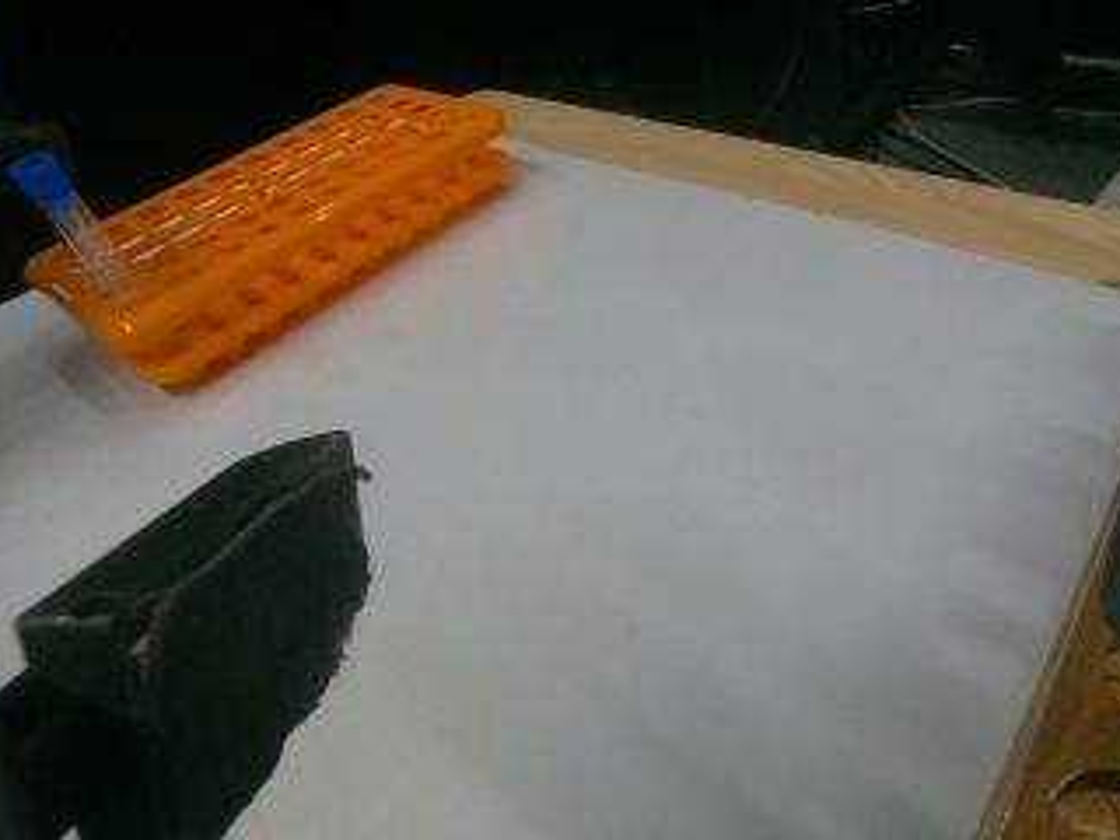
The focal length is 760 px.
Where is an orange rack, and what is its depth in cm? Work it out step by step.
Position in the image: (264, 236)
Edges: (91, 332), (498, 119)
Apparent size = sqrt((498 - 91)^2 + (332 - 119)^2) = 459 px
Actual size: about 23.5 cm
Depth = focal length * actual size / apparent size = 760 * 23.5 / 459 = 38.9 cm
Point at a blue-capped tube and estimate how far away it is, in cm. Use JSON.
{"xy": [40, 173], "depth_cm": 29.3}
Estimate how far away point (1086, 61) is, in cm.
188.4
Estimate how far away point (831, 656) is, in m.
0.227
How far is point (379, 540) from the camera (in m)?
0.286
